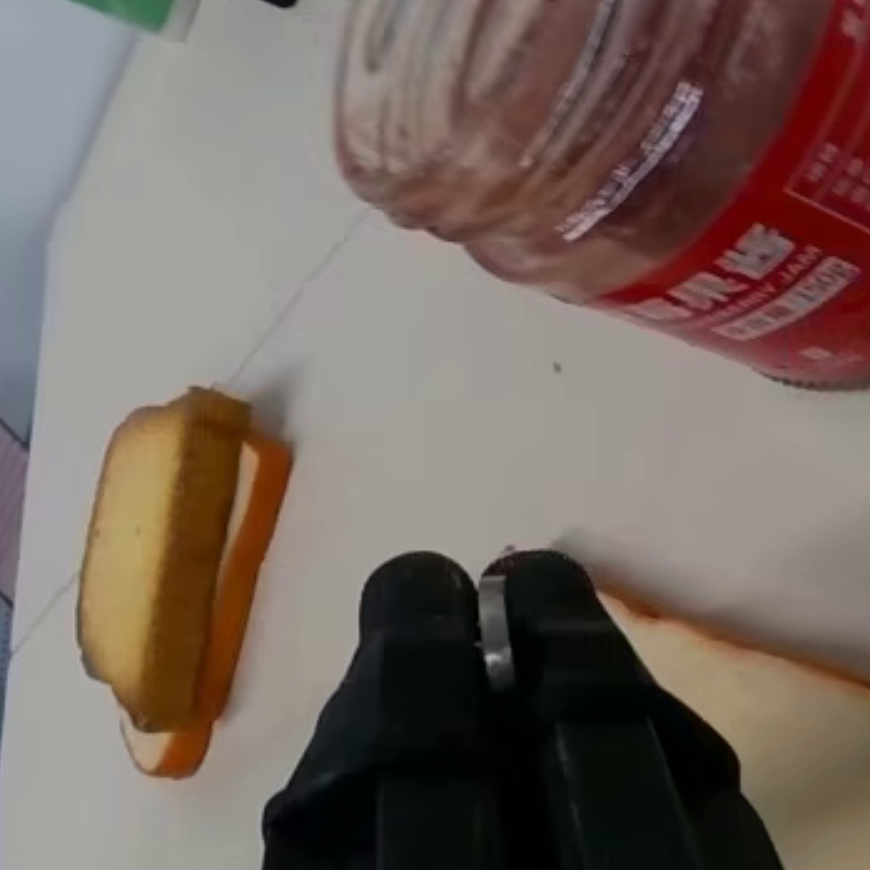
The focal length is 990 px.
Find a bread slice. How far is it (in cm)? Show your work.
Location: (170, 472)
Endpoints: (126, 710), (185, 394)
Size in pixels = √((185 - 126)² + (710 - 394)²) = 321 px
Real size ≈ 10.9 cm
Depth = focal length · real size / size in pixels = 990 · 10.9 / 321 = 33.6 cm
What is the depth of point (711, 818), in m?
0.066
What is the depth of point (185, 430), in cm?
32.9
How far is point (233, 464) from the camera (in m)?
0.330
